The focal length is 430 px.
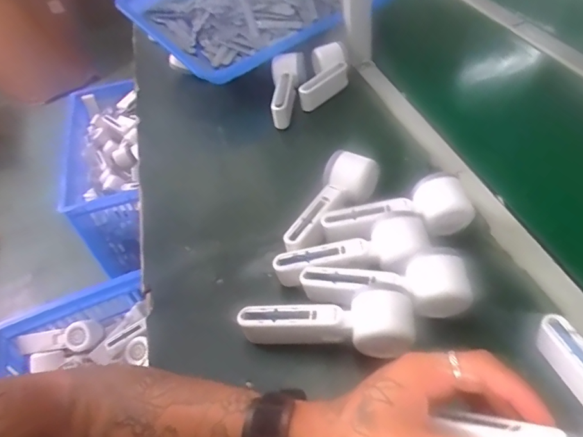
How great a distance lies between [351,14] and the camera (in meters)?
0.714

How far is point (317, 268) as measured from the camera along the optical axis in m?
0.444

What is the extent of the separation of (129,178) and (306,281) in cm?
84.5

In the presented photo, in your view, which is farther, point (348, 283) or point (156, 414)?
point (348, 283)

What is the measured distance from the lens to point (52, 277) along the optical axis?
131.5cm

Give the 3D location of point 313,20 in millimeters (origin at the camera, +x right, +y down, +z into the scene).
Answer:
(39, -345, 748)

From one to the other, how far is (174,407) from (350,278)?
7.73 inches

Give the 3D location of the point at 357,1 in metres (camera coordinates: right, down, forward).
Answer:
(0.110, -0.357, 0.704)

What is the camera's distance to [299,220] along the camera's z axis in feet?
1.595

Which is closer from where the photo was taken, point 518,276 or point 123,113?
point 518,276

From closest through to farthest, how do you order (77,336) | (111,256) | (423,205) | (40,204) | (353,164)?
(423,205), (353,164), (77,336), (111,256), (40,204)

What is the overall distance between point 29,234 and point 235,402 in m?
1.257

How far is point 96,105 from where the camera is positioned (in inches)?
47.57

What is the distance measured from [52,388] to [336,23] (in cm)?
70.4

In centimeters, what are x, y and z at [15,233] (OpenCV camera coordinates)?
(-83.0, 4.5, 134.9)

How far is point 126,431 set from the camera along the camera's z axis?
334mm

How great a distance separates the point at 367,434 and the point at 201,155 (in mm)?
524

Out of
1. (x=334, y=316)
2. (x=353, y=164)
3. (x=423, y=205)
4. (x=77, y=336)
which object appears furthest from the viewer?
(x=77, y=336)

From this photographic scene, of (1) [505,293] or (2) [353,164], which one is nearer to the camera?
(1) [505,293]

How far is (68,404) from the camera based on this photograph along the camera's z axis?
0.338 metres

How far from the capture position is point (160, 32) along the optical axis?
2.442ft

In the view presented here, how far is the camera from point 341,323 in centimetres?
40.1

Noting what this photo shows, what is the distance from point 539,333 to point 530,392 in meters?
0.136
